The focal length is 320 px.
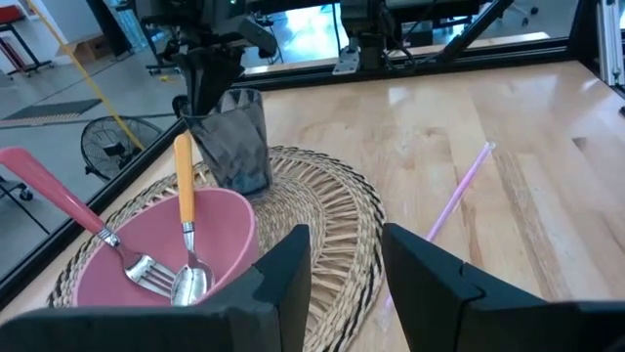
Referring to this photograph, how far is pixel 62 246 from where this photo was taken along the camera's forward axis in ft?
1.336

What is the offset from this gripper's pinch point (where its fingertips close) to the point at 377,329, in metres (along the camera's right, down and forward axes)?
(0.040, 0.102, 0.145)

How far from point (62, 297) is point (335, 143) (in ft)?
1.263

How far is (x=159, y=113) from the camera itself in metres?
3.184

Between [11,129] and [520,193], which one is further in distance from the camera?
[11,129]

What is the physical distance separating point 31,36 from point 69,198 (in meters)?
6.801

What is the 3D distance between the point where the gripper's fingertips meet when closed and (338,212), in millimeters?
255

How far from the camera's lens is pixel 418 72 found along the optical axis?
631 mm

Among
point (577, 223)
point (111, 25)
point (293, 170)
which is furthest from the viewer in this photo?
point (111, 25)

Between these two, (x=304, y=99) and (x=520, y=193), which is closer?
(x=520, y=193)

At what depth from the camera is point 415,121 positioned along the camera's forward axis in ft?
1.628

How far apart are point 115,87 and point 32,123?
103.4cm

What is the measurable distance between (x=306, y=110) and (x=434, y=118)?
0.233 meters

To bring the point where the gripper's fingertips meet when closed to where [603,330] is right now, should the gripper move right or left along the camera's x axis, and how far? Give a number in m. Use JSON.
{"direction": "right", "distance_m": 0.022}

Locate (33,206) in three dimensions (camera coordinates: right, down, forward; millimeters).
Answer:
(-1987, 197, 2209)

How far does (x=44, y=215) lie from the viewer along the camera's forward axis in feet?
6.845

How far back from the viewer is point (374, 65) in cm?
65.5

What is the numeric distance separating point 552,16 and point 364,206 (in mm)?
3988

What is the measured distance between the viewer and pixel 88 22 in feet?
16.312

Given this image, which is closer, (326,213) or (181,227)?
(181,227)

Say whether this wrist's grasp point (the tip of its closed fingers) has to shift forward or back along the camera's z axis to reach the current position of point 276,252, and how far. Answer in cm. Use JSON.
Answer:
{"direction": "back", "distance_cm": 2.6}

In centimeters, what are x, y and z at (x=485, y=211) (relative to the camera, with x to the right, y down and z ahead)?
(17.8, 3.4, 32.8)

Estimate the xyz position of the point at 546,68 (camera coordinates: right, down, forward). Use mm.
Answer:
(406, -193, 550)

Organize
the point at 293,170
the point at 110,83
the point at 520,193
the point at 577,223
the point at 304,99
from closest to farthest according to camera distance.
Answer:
the point at 577,223
the point at 520,193
the point at 293,170
the point at 304,99
the point at 110,83

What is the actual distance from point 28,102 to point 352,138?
5.558 metres

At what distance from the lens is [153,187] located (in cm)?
48.0

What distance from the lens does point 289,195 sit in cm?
40.3
